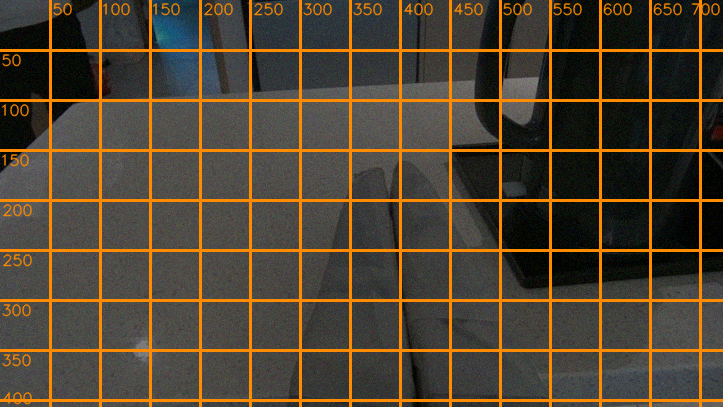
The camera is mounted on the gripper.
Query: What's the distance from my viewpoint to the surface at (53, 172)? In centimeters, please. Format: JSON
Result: {"estimate_cm": 64.7}
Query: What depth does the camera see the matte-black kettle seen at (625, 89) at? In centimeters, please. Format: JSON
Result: {"estimate_cm": 37.9}
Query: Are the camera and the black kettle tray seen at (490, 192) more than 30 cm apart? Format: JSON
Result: {"estimate": true}
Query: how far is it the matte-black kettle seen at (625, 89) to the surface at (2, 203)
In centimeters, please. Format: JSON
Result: {"estimate_cm": 64.3}
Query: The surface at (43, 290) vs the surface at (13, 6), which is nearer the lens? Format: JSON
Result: {"estimate": "surface at (43, 290)"}
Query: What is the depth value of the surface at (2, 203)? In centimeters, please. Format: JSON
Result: {"estimate_cm": 58.1}
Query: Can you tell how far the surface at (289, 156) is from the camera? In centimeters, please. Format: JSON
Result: {"estimate_cm": 66.0}
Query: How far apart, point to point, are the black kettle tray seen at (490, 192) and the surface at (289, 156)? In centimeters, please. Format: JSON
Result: {"estimate_cm": 25.4}
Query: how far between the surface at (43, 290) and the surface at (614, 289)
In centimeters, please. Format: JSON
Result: {"estimate_cm": 50.2}
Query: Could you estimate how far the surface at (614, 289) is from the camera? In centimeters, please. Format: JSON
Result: {"estimate_cm": 44.1}
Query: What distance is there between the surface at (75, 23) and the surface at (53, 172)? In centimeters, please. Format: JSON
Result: {"estimate_cm": 116.6}
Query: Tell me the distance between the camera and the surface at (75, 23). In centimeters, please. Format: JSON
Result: {"estimate_cm": 157.1}
